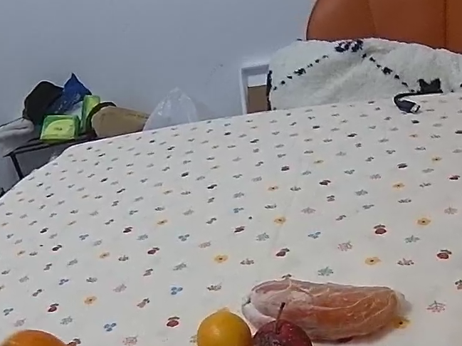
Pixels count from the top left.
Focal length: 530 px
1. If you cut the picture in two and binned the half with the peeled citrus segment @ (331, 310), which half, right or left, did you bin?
Right.
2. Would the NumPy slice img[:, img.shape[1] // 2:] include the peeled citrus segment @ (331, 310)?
Yes.
